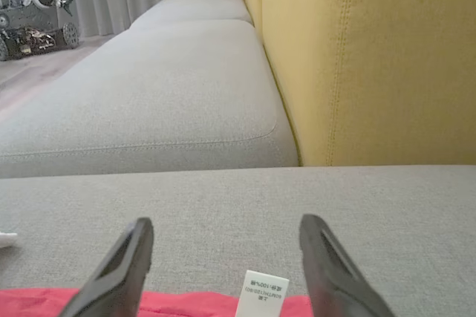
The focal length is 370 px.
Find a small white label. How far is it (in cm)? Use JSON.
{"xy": [263, 298], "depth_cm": 21.8}
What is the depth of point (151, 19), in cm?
160.4
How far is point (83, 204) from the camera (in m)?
0.361
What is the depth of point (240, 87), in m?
0.706
